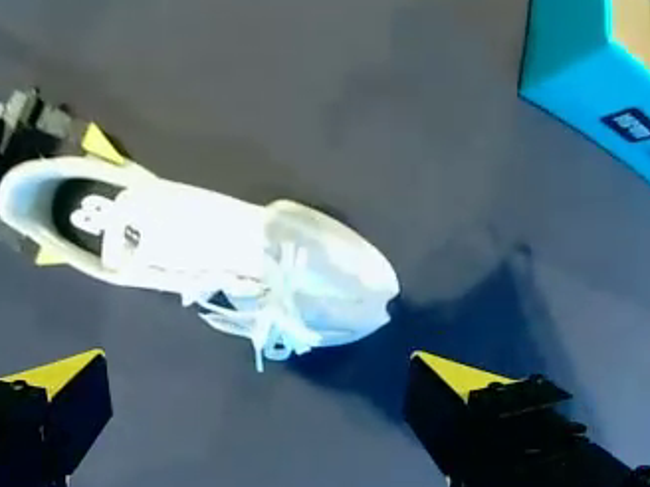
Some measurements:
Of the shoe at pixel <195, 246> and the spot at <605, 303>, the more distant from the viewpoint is the spot at <605, 303>.
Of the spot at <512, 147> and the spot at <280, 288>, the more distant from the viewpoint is the spot at <512, 147>.
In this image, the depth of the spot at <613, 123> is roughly 32.4 cm.
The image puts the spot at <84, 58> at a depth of 31.1 cm.
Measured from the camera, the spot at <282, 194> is 34.0 cm away.
